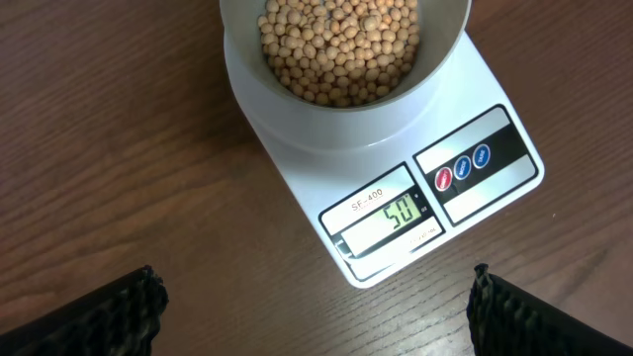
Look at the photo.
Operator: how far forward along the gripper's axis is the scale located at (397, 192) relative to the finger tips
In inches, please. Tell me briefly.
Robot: 4 in more.
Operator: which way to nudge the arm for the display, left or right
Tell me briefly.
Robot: Right!
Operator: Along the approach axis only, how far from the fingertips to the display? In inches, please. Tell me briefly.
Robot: 4 in along the approach axis.
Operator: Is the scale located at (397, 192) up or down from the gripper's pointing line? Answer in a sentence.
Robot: The gripper should go down.
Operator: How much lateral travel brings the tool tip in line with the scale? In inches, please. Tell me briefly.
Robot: 2 in to the right, more or less.
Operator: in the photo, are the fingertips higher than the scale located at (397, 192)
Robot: No.
